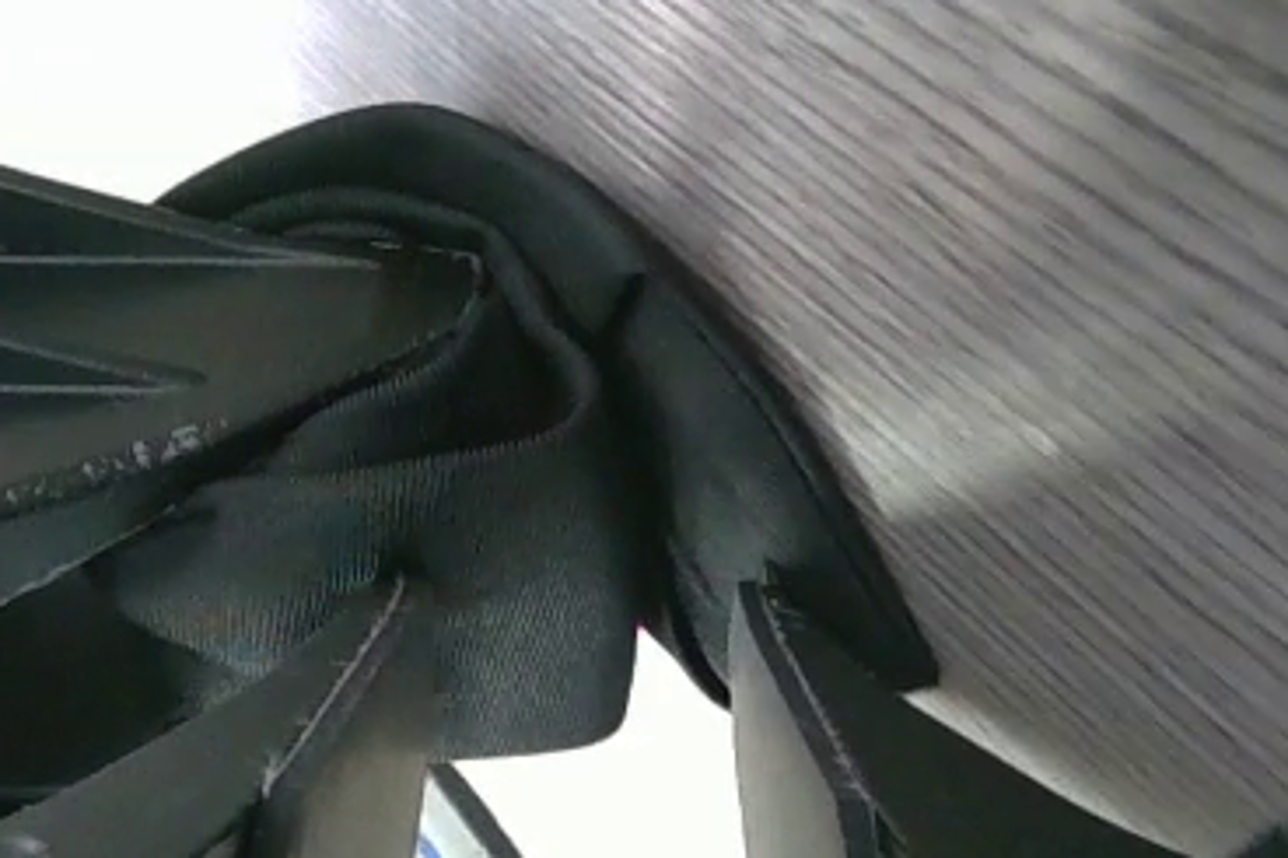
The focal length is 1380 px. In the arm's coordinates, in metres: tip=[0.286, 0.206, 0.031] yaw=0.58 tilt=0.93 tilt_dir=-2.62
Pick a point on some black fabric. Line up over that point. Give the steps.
Black fabric: at (589, 460)
Spot straight below the gripper: (610, 584)
Error right in the image ≈ -0.007 m
Error up in the image ≈ 0.013 m
Image right, in the arm's axes = (cos(yaw), sin(yaw)) = (cos(0.58), sin(0.58)) = (0.836, 0.548)
Image up, in the arm's axes = (-sin(yaw), cos(yaw)) = (-0.548, 0.836)
Move = error right × image right + error up × image up = -0.007 × (0.836, 0.548) + 0.013 × (-0.548, 0.836) = (-0.013, 0.007) m
Goal = tip + move = (0.286, 0.206) + (-0.013, 0.007) = (0.273, 0.213) m
Length of the move = √((-0.013)² + 0.007²) = 0.015 m
Lined up to begin with (within 0.02 m)? 0.015 < 0.02, so yes
